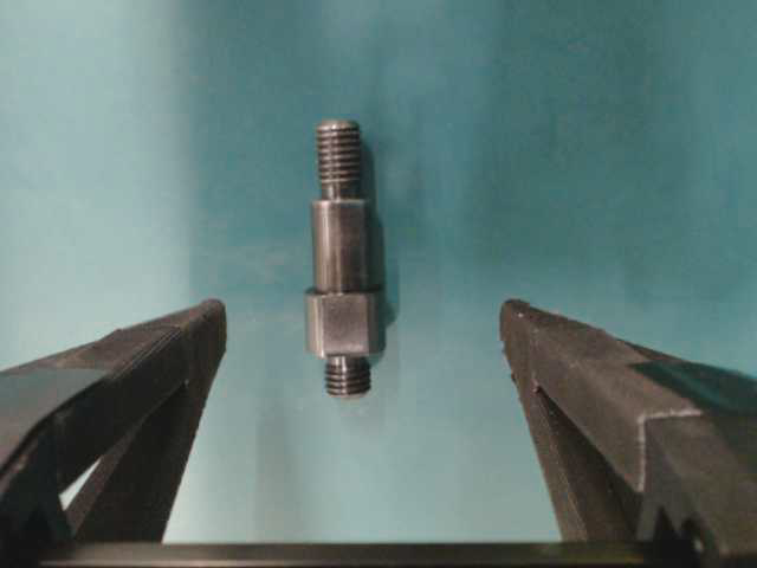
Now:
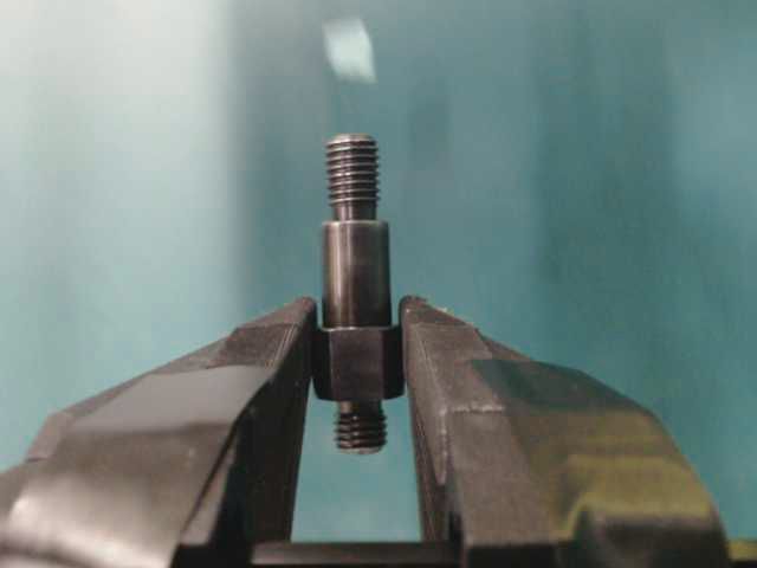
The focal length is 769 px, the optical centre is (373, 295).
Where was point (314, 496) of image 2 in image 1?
[266, 393]
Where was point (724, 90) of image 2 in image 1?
out of view
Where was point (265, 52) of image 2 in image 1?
out of view
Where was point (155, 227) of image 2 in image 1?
[68, 90]
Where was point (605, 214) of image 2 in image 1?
[610, 93]
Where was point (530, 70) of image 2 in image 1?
out of view
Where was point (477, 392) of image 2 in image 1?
on the gripper
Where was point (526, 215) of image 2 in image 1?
[518, 92]
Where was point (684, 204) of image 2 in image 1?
[705, 83]
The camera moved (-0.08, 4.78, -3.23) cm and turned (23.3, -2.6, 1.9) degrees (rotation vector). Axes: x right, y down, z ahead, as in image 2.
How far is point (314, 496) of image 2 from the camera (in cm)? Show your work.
Match in image 1: (266, 393)
Lens distortion: small
Without the rotation = (266, 393) rotated by (-23.3, 2.6, -1.9) degrees = (298, 751)
Shift in y = 751 - 496 = 255 px
Pixels from centre = 751 - 295 = 456 px
Depth = (focal length * move down - pixels from centre * move ahead) / shift = (769 * 4.78 - 456 * (-3.23)) / 255 = (3675.82 - (-1472.88)) / 255 = 5148.7 / 255 = 20.2 cm
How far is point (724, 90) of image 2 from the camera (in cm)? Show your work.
Match in image 1: out of view, so can't triangulate
Depth: about 21.9 cm
